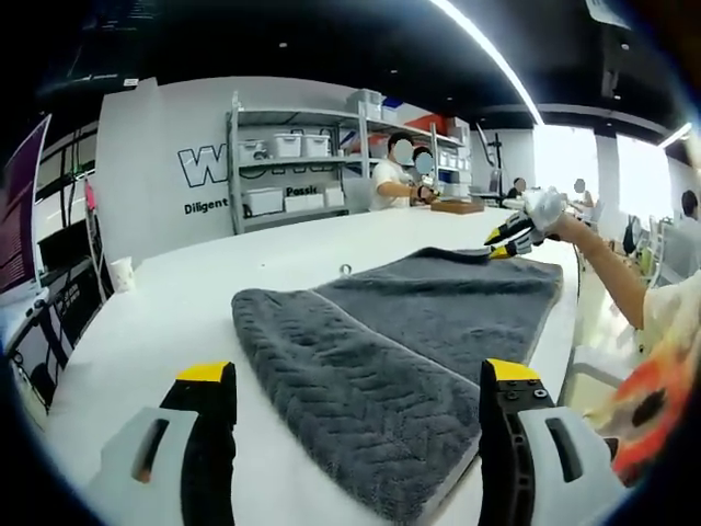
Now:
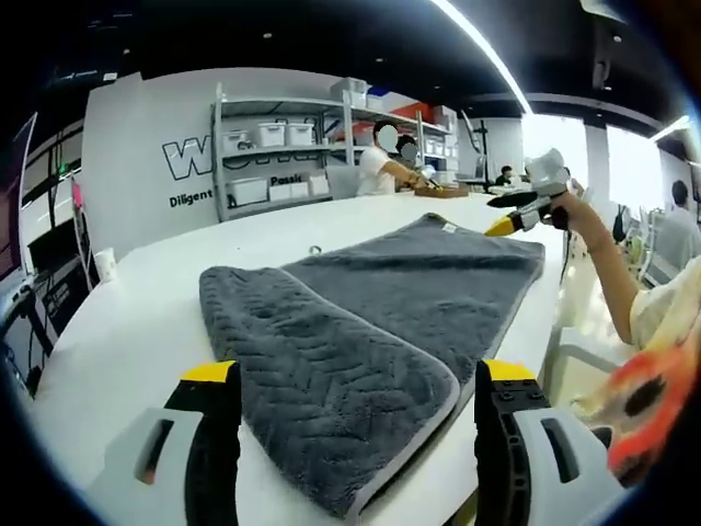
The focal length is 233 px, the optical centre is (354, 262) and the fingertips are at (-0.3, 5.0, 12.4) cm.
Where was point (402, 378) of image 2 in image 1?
[449, 403]
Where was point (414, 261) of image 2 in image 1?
[445, 286]
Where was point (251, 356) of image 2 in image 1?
[304, 388]
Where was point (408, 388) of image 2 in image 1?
[454, 412]
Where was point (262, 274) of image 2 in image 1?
[295, 297]
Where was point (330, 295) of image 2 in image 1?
[368, 321]
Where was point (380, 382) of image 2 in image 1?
[432, 409]
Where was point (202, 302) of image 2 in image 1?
[236, 326]
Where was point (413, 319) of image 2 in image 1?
[449, 346]
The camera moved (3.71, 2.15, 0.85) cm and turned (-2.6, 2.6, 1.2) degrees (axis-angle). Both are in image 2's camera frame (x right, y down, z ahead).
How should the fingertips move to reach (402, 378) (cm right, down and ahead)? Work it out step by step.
Same point in image 1: (449, 403)
Lens distortion: too large to triangulate
Depth by eye ≈ 15.3 cm
Right of the camera ≈ 3.5 cm
Down from the camera ≈ 8.5 cm
Offset = (right, down, depth) - fingertips = (3.5, 8.5, 15.3) - (-0.3, 5.0, 12.4) = (3.8, 3.5, 2.9) cm
If I closed now, would that point be between the fingertips? no
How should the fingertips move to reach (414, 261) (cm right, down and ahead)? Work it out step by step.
Same point in image 1: (445, 286)
Lens distortion: too large to triangulate
Depth by eye ≈ 34.7 cm
Right of the camera ≈ 9.1 cm
Down from the camera ≈ -0.2 cm
Offset = (right, down, depth) - fingertips = (9.1, -0.2, 34.7) - (-0.3, 5.0, 12.4) = (9.4, -5.2, 22.3) cm
If I closed now, would that point be between the fingertips? no
